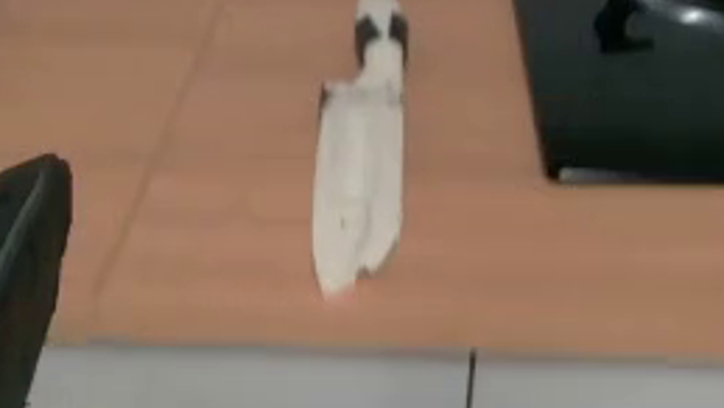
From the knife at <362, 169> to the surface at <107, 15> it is 8.9 inches.
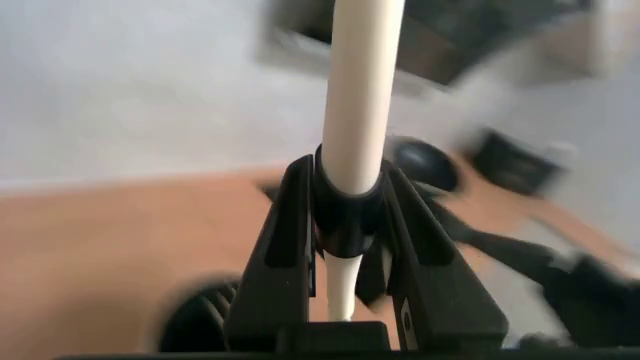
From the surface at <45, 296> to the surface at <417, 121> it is 49.5 inches.
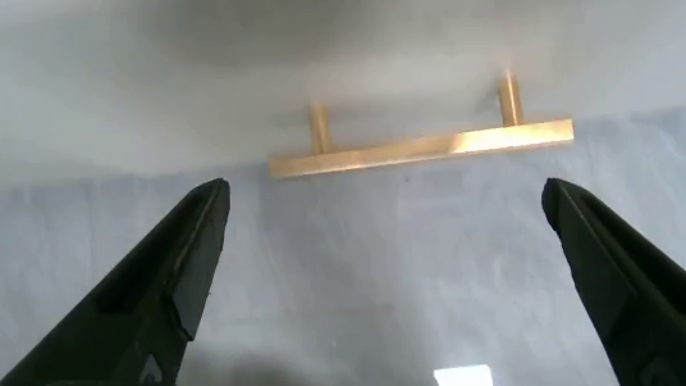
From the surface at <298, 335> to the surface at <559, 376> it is 16.3 inches.
